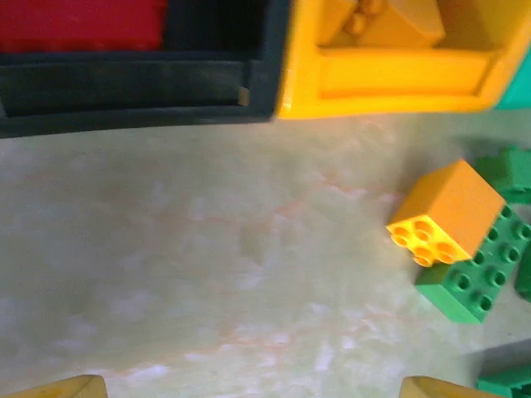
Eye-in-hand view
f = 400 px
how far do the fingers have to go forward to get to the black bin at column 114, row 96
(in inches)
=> 3.4
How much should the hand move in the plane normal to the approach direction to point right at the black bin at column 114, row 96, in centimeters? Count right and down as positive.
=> -5.3, -4.8
